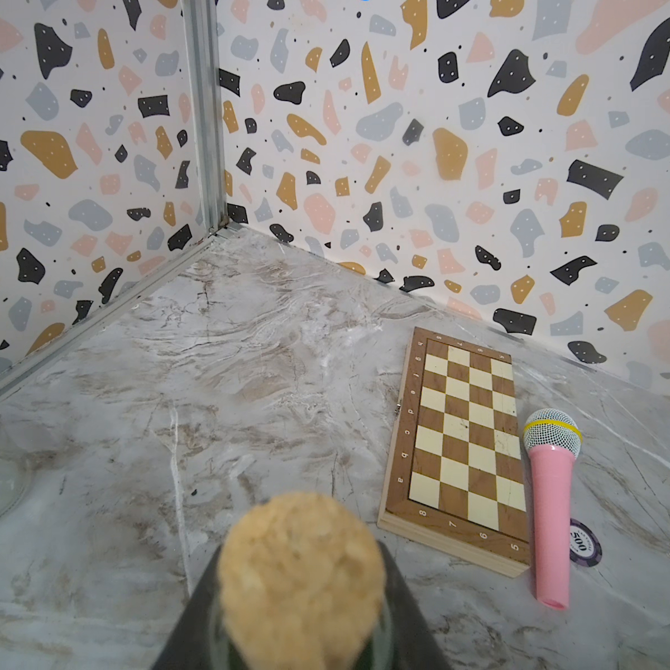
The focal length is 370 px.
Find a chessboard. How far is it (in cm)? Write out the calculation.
Location: (453, 496)
Edges: (392, 439), (522, 462)
Apparent span = sqrt((522 - 392)^2 + (462 - 439)^2) = 132 px
Actual span ≈ 12.5 cm
Distance from the camera = focal length * actual span / apparent span = 370 * 12.5 / 132 = 35.0 cm
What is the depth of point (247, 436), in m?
0.385
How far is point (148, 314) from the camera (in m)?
0.487
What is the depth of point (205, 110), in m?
0.569
